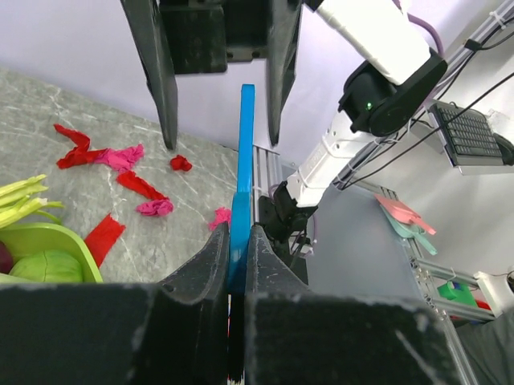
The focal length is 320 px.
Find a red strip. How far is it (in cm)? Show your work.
Pixel: (104, 236)
Edges: (91, 231), (112, 246)
Apparent size = sqrt((112 - 91)^2 + (246 - 231)^2) = 26 px
Physical size ≈ 4.4 cm
Depth = focal length * physical size / apparent size = 320 * 4.4 / 26 = 54.2 cm
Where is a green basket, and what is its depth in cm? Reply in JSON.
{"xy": [26, 240], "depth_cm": 42.7}
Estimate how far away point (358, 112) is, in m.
0.460
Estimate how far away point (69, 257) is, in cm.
40.8
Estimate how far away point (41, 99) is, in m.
0.663
